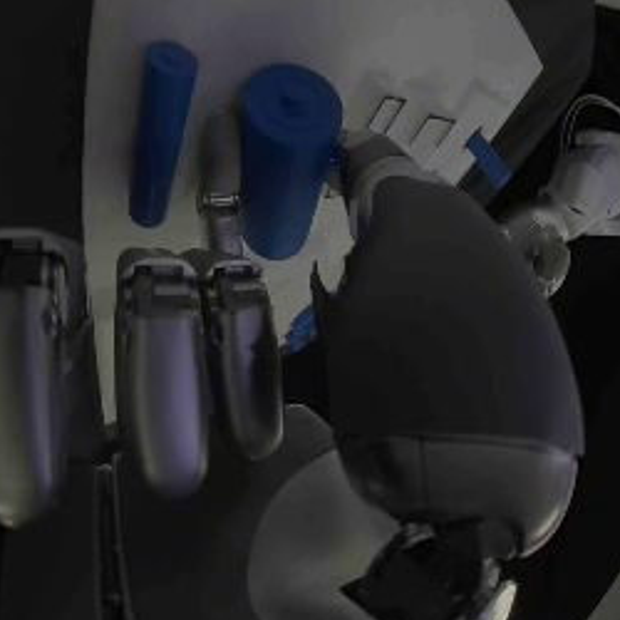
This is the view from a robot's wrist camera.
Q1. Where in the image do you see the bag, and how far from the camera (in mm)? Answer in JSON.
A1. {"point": null, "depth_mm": null}

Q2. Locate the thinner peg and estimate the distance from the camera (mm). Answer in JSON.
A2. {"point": [162, 135], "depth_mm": 76}

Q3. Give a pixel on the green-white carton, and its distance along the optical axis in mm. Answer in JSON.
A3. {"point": null, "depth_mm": null}

